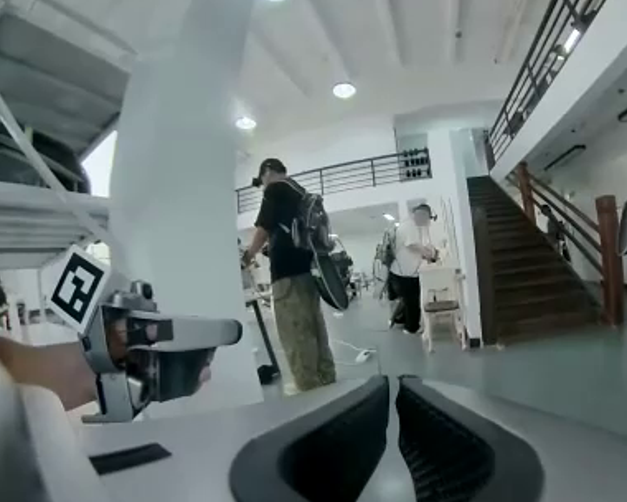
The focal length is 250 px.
Which object has the greater depth, the staircase at pixel (545, 268) or pixel (256, 38)?
pixel (256, 38)
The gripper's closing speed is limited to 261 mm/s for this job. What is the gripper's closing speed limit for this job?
The gripper's closing speed limit is 261 mm/s.
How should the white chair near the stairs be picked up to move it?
Lift it by its frame
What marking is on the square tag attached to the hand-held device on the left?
A black and white square code pattern
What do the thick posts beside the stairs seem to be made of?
Wood
Which is closer to where the photo was taken from, pixel (505, 326) or pixel (319, 159)?
pixel (505, 326)
